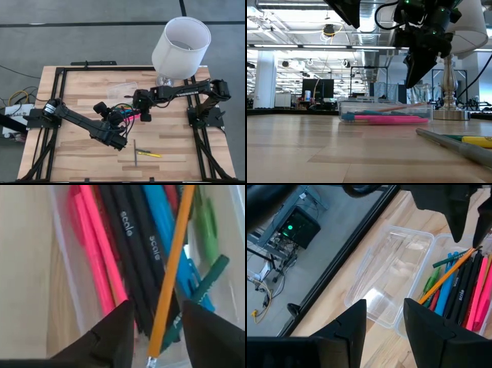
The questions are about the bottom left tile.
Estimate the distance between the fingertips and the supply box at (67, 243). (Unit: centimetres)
11.4 cm
